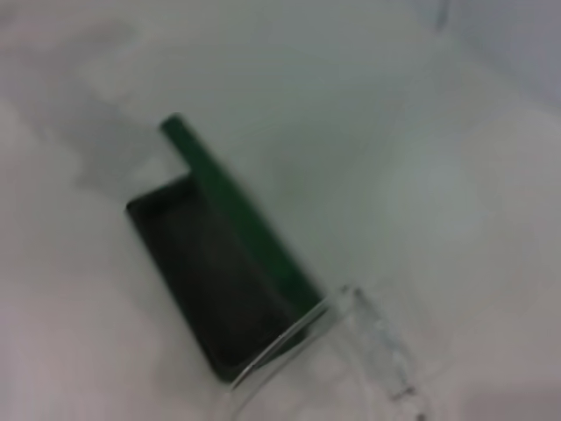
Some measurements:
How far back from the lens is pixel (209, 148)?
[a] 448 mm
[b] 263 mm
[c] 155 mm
[a]
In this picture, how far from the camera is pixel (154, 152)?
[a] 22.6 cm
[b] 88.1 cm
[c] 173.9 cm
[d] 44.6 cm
[d]
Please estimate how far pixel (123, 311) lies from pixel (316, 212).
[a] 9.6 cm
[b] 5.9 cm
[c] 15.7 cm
[c]
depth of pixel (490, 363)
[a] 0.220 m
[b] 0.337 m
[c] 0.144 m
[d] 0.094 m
[b]
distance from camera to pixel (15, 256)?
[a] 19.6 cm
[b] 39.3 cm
[b]
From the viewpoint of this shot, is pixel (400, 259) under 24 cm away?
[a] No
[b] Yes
[a]
